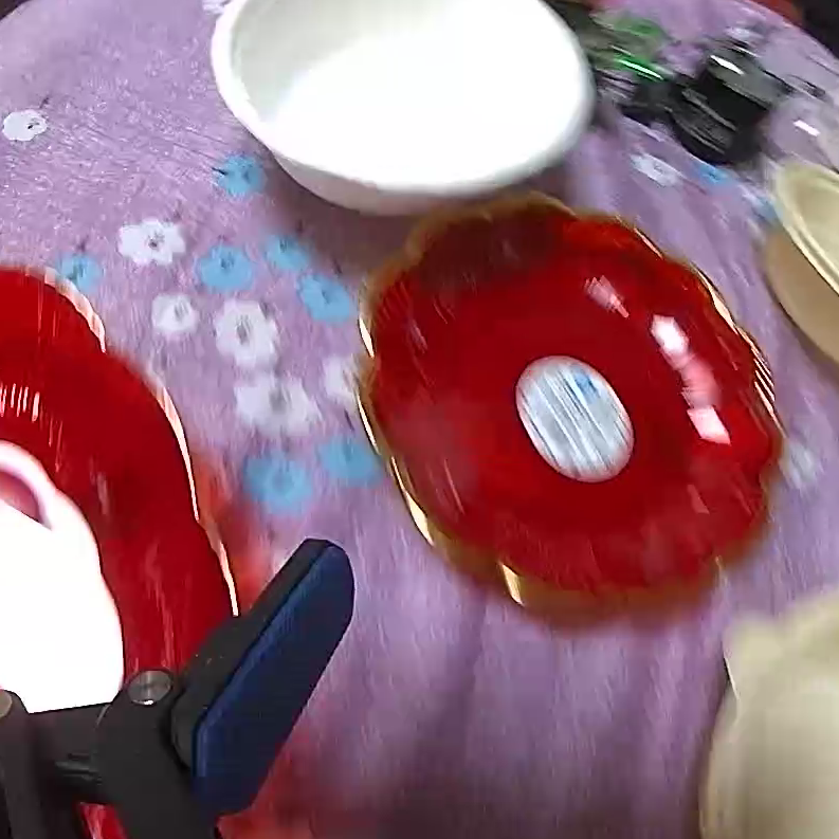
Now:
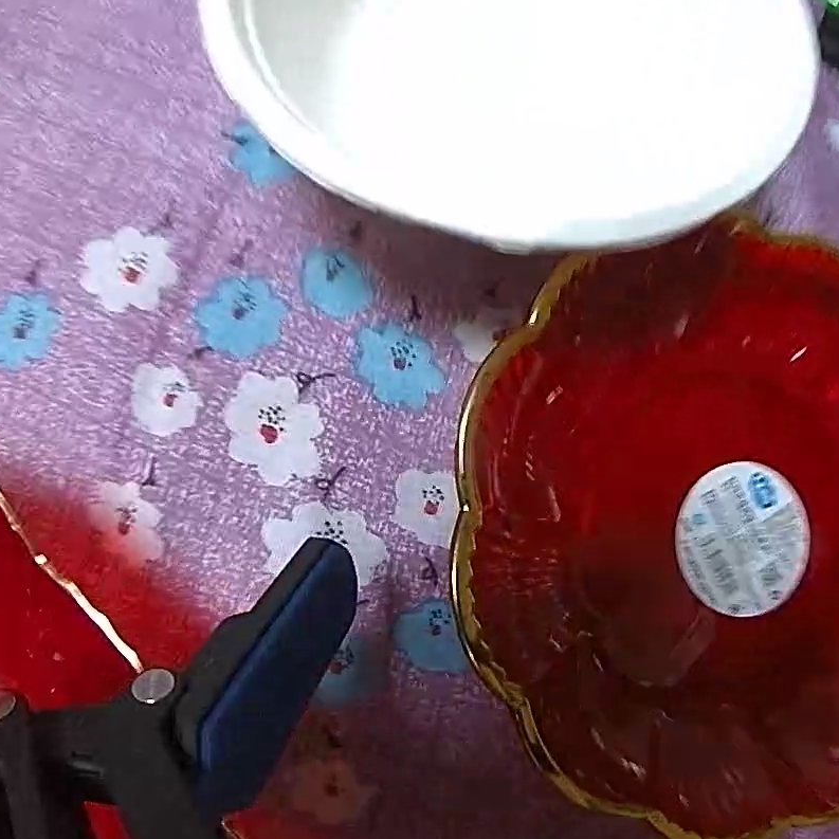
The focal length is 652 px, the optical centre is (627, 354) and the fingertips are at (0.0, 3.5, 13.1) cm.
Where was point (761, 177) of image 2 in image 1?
[541, 156]
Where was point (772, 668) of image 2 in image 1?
[607, 503]
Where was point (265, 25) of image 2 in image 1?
[249, 83]
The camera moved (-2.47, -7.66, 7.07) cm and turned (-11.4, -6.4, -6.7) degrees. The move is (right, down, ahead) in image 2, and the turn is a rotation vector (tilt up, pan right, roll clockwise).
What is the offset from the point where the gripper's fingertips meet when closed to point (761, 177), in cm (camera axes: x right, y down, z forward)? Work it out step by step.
In image 1: (541, 156)
Lens distortion: small
Corrected for the turn = (541, 156) rotated by (11.4, 6.4, 6.7) degrees = (644, 0)
Disparity in y = 0 - 177 = -177 px
Pixels from centre = 0 - 354 = -354 px
Depth = (focal length · move down - pixels from centre · move ahead) / disparity = (652 · (-7.66) - (-354) · 7.07) / (-177) = (-4994.32 - (-2502.78)) / (-177) = -2491.54 / (-177) = 14.1 cm
Right of the camera ≈ 3.0 cm
Down from the camera ≈ -4.0 cm
Offset = (right, down, depth) - fingertips = (3.0, -4.0, 14.1) - (0.0, 3.5, 13.1) = (3.0, -7.5, 1.0) cm
Would closing now pinch that exact spot? no
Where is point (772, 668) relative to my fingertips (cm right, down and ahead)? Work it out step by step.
In image 1: (607, 503)
Lens distortion: too large to triangulate
Estimated depth ≈ 16.2 cm
Right of the camera ≈ 4.0 cm
Down from the camera ≈ 8.7 cm
Offset = (right, down, depth) - fingertips = (4.0, 8.7, 16.2) - (0.0, 3.5, 13.1) = (4.0, 5.2, 3.1) cm
Would closing now pinch that exact spot? no
